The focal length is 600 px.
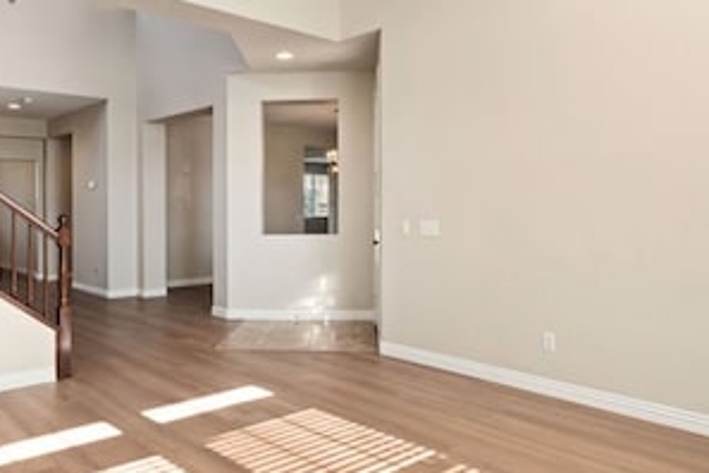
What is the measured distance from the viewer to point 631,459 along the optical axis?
10.5ft

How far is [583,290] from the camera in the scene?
399 centimetres

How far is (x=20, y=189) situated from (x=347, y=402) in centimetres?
854

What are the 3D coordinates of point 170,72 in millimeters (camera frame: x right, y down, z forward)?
(-2505, -2211, 7815)

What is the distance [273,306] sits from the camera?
7.03m

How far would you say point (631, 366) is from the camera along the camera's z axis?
381 centimetres

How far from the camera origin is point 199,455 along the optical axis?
10.2 ft

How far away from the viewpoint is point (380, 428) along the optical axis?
11.7ft

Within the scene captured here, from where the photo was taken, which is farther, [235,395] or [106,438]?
[235,395]

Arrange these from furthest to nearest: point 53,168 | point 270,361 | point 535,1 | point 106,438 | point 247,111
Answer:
1. point 53,168
2. point 247,111
3. point 270,361
4. point 535,1
5. point 106,438

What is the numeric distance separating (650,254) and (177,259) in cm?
726

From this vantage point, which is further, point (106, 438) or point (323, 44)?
point (323, 44)

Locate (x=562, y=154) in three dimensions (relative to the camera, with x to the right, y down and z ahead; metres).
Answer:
(1.33, -0.55, 4.03)

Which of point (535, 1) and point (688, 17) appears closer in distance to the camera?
point (688, 17)

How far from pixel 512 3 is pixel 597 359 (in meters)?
2.43

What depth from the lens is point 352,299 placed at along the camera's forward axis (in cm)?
700

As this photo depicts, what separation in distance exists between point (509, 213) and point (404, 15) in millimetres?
1871

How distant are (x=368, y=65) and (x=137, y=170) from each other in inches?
152

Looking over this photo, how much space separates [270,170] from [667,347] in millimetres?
4597

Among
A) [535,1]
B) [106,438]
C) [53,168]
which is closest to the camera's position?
[106,438]

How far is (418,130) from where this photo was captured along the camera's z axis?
16.0ft

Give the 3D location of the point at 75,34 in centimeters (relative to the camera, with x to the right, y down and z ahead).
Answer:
(-372, -268, 755)

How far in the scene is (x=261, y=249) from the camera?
277 inches
